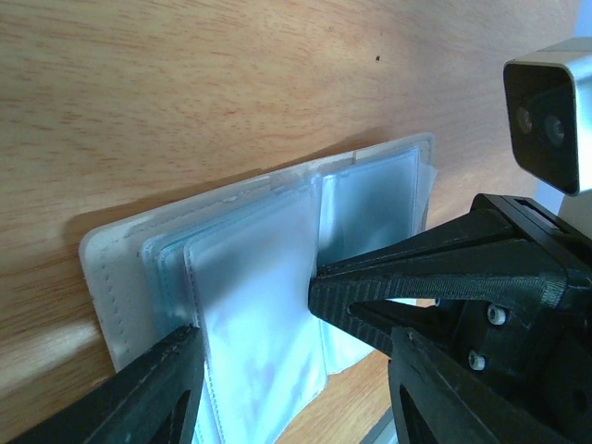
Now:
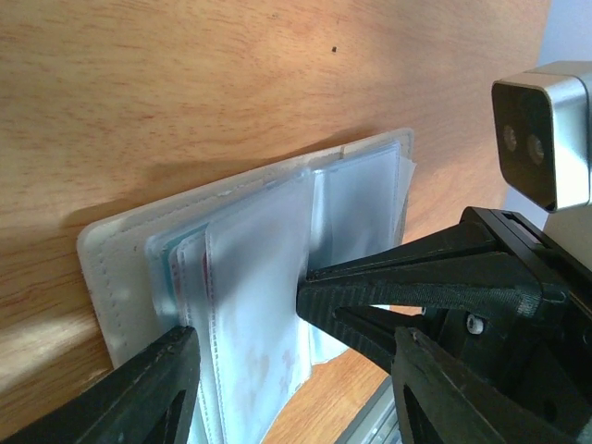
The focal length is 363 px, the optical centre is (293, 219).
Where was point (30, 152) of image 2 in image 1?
[148, 139]
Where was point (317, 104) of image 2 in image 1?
[363, 107]
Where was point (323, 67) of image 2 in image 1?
[369, 74]
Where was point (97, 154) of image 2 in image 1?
[194, 143]
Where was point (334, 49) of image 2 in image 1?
[378, 58]
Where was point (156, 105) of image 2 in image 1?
[239, 104]
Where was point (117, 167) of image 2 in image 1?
[208, 155]
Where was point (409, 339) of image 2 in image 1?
on the gripper
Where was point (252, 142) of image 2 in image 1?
[310, 140]
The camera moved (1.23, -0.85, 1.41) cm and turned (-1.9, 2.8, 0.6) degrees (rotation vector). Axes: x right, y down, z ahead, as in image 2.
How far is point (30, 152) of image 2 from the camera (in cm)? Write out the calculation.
In image 1: (148, 139)
Lens distortion: small
Corrected for the turn = (148, 139) rotated by (1.9, -2.8, -0.6) degrees = (125, 126)
Shift in x = 125 - 30 = 95 px
Pixels from centre = 125 - 293 = -168 px
Depth = (focal length * move right - pixels from centre * move ahead) / shift = (363 * 1.23 - (-168) * 1.41) / 95 = (446.49 - (-236.88)) / 95 = 683.37 / 95 = 7.2 cm
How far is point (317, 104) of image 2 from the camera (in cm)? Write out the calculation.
In image 1: (363, 107)
Lens distortion: small
Corrected for the turn = (363, 107) rotated by (1.9, -2.8, -0.6) degrees = (344, 94)
Shift in x = 344 - 317 = 27 px
Pixels from centre = 344 - 293 = 51 px
Depth = (focal length * move right - pixels from centre * move ahead) / shift = (363 * 1.23 - 51 * 1.41) / 27 = (446.49 - 71.91) / 27 = 374.58 / 27 = 13.9 cm
